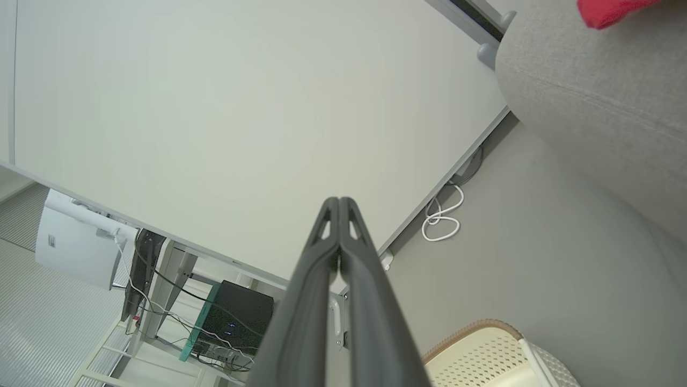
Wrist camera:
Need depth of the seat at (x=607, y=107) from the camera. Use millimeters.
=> Around 205 millimeters.
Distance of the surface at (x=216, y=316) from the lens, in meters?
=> Around 1.859 meters.
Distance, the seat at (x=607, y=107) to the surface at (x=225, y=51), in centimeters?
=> Around 67.8 centimeters.
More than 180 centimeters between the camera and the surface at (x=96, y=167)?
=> No.
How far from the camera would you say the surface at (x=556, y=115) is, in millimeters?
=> Around 277 millimeters.
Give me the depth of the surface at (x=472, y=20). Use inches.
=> Around 23.0 inches.
